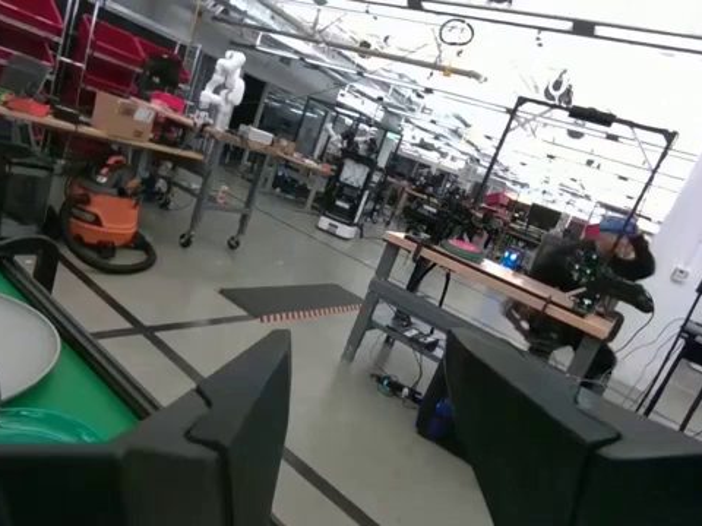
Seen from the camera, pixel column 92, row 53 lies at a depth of 363 cm.
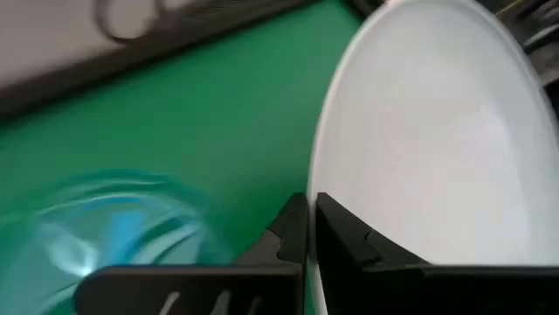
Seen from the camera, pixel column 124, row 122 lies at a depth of 21 cm.
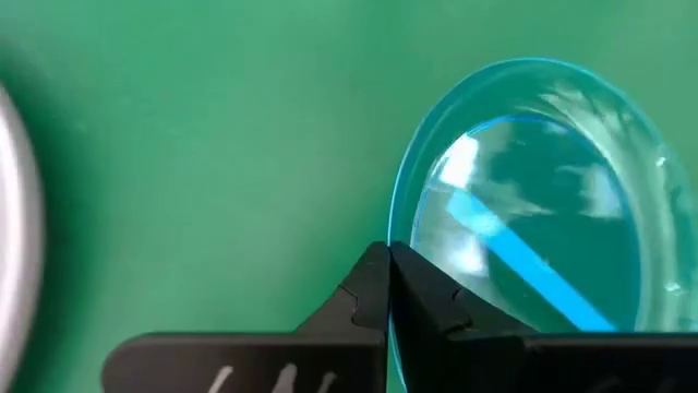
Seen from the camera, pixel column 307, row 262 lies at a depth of 15 cm.
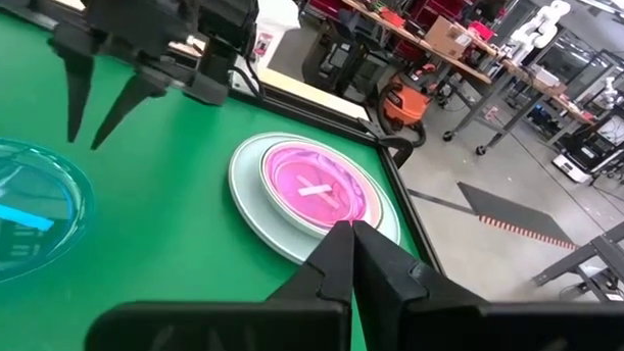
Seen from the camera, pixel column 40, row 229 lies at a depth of 29 cm.
